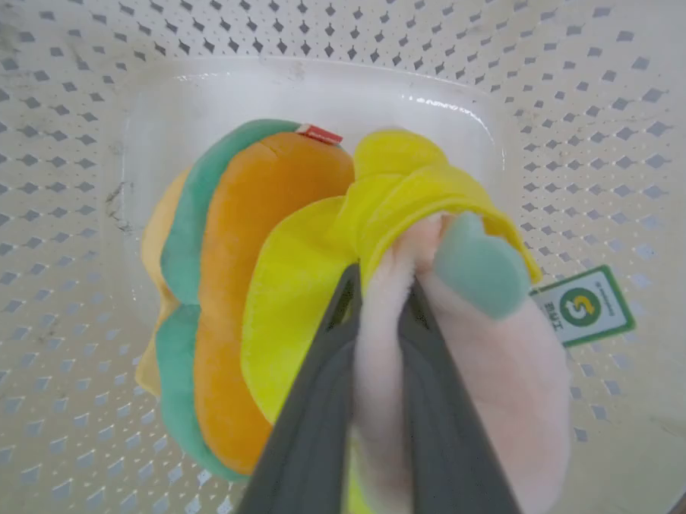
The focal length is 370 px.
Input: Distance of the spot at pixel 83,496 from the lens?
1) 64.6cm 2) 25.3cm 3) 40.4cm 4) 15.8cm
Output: 4
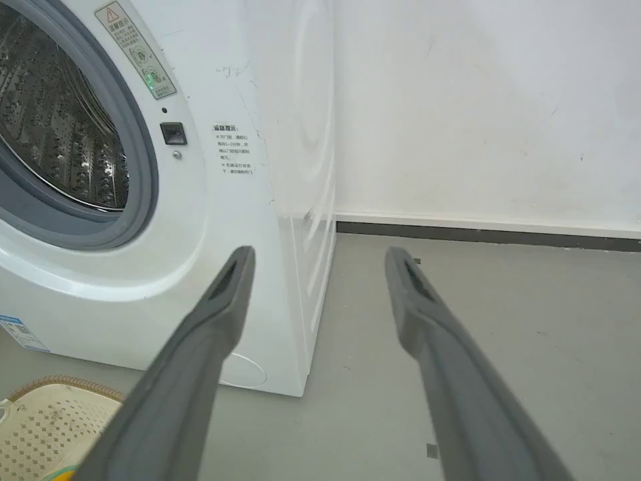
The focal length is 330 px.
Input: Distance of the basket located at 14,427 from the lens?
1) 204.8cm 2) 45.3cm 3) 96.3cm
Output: 2
